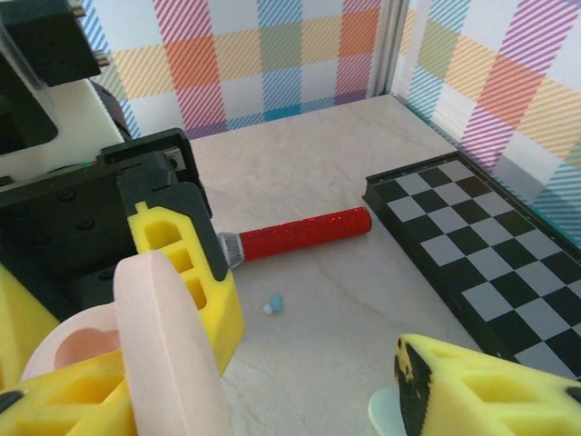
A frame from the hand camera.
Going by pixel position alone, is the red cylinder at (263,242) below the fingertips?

no

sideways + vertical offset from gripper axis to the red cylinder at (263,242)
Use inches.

left: 1.3 in, down: 6.5 in

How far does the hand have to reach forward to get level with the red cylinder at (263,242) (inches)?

13.5 in

